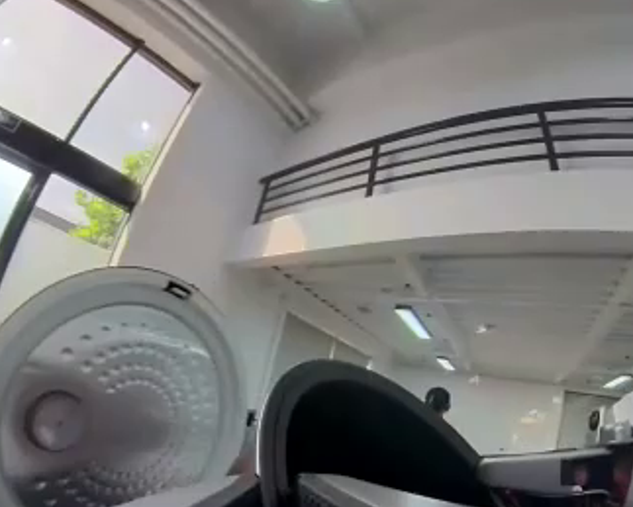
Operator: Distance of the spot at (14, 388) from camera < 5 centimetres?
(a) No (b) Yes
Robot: a
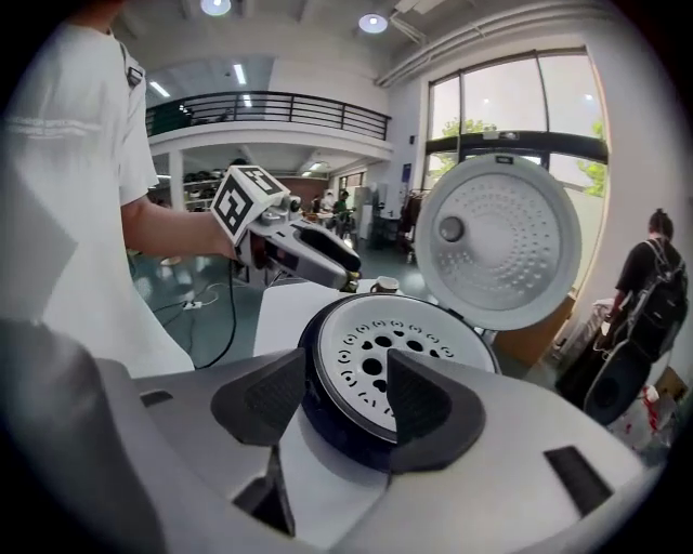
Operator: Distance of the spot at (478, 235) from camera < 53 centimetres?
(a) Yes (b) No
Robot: a
